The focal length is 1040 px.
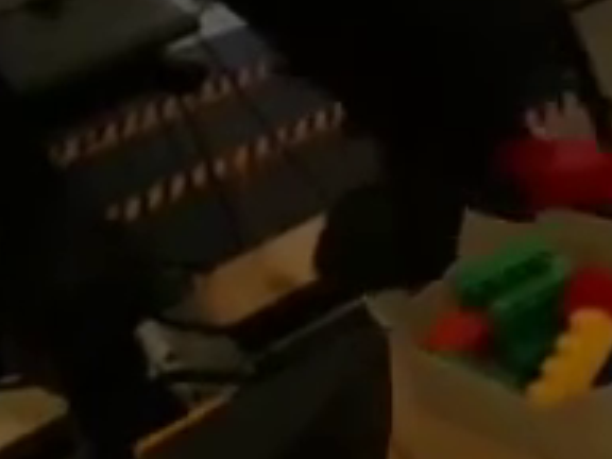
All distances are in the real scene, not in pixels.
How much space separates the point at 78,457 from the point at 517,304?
0.309 meters

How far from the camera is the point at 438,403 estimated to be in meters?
0.660

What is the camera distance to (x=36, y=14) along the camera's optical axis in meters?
1.102

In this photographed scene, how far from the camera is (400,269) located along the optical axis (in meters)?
0.409

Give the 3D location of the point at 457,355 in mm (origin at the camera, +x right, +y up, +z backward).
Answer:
(94, -78, -644)

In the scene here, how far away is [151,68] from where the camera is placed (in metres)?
0.998

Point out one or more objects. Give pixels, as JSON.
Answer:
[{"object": "red block", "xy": [559, 173]}]

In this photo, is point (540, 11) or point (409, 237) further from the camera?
point (409, 237)

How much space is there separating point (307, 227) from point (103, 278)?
11.42 inches

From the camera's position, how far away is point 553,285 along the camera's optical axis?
631 mm

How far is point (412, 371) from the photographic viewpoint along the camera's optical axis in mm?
658

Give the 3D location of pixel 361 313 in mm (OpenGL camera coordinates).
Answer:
(42, -61, -761)

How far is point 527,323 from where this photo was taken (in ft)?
2.091

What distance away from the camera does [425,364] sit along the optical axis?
640mm

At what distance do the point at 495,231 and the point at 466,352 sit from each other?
0.330 feet

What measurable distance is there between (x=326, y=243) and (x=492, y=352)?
0.252 m

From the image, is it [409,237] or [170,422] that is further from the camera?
[170,422]

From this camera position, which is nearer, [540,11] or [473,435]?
[540,11]
